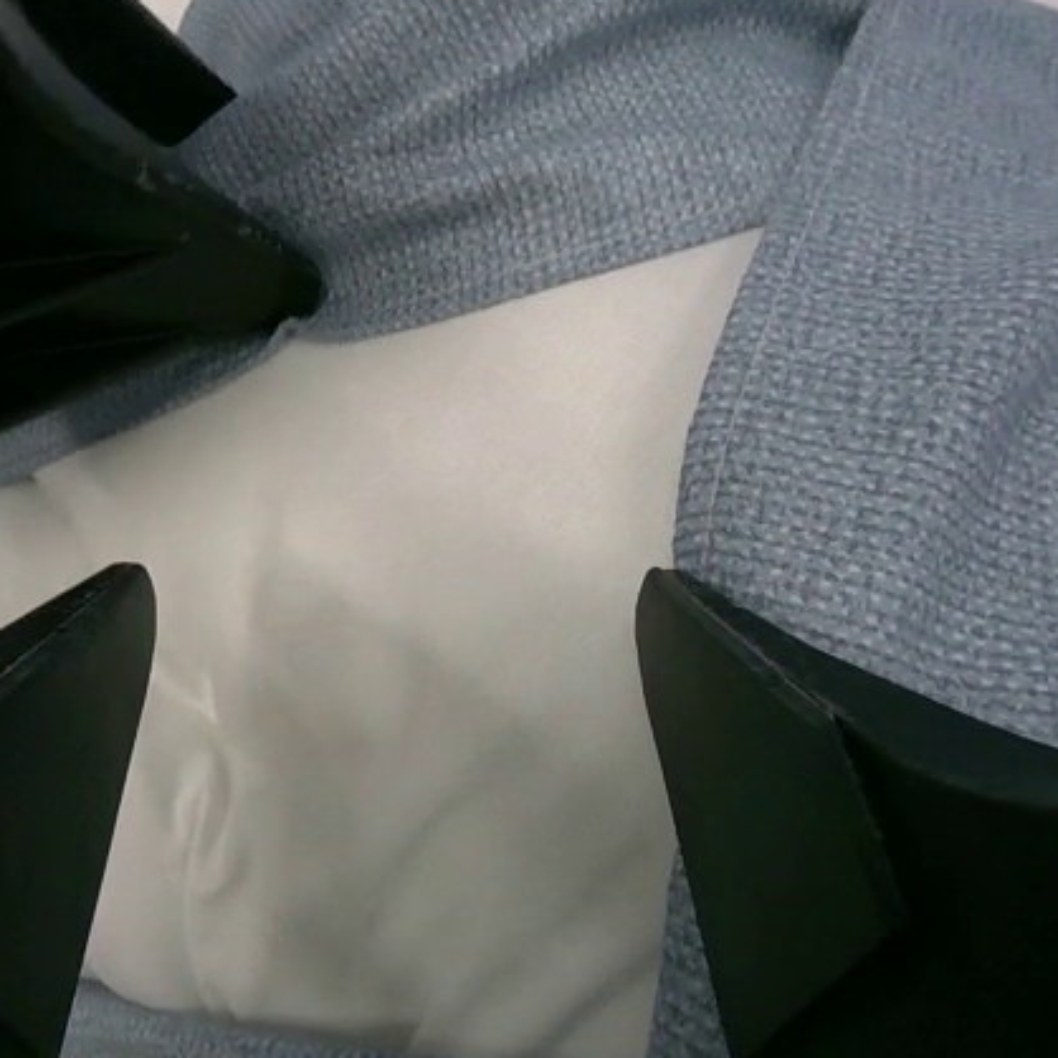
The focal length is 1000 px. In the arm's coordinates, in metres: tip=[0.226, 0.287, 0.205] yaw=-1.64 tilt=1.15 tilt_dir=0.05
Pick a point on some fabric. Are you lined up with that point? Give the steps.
Fabric: at (391, 836)
Spot straight below the gripper: (439, 605)
Gap right in the image ≈ -0.011 m
Gap up in the image ≈ -0.043 m
Image right, in the arm's axes = (cos(yaw), sin(yaw)) = (cos(-1.64), sin(-1.64)) = (-0.069, -0.998)
Image up, in the arm's axes = (-sin(yaw), cos(yaw)) = (0.998, -0.069)
Move = gap right × image right + gap up × image up = -0.011 × (-0.069, -0.998) + (-0.043) × (0.998, -0.069) = (-0.042, 0.014) m
Goal = tip + move = (0.226, 0.287) + (-0.042, 0.014) = (0.184, 0.301) m
Length of the move = √((-0.042)² + 0.014²) = 0.044 m
Lined up (within 0.02 m)? 0.044 ≥ 0.02, so no
